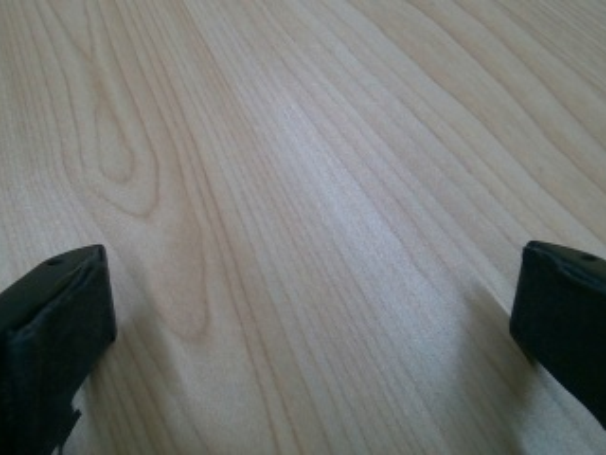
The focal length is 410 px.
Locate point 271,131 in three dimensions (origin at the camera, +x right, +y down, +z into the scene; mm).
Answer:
(-9, -28, 122)

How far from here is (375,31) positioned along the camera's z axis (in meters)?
0.144

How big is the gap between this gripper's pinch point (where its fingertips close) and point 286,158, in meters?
0.027

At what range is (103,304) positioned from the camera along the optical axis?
75 mm

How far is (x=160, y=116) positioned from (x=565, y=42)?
13.8 centimetres

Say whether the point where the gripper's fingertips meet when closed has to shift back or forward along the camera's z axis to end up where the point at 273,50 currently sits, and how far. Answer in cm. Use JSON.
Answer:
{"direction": "forward", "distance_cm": 2.5}

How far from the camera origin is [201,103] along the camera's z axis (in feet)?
0.411

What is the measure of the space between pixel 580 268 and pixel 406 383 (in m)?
0.041

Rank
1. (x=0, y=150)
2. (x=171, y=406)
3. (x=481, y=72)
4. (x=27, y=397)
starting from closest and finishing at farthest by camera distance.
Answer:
(x=27, y=397) → (x=171, y=406) → (x=0, y=150) → (x=481, y=72)

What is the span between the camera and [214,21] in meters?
0.143

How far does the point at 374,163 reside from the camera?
11.8 cm

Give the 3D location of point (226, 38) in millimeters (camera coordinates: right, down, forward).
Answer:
(-26, -65, 139)

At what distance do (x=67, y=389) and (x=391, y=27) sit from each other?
14.4 centimetres

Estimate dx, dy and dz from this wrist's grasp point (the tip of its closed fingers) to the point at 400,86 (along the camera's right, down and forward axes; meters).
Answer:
(0.030, -0.051, 0.020)

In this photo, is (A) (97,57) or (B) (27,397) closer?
(B) (27,397)

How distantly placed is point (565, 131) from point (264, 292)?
10.2cm

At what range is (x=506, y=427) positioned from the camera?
90 millimetres

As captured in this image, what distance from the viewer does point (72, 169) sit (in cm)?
11.2

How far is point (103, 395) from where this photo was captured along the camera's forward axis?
86mm

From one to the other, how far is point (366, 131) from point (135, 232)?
0.235 ft

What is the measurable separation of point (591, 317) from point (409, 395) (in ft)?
0.126

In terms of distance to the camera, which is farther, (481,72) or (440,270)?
(481,72)

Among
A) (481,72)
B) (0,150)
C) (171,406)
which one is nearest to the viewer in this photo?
(171,406)

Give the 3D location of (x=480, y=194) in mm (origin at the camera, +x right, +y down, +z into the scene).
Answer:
(48, -9, 116)

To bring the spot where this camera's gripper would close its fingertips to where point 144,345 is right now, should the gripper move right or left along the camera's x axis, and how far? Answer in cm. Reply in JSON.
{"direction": "left", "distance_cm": 3.7}

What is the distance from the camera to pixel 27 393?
5.3cm

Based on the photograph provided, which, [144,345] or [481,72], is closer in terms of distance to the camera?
[144,345]
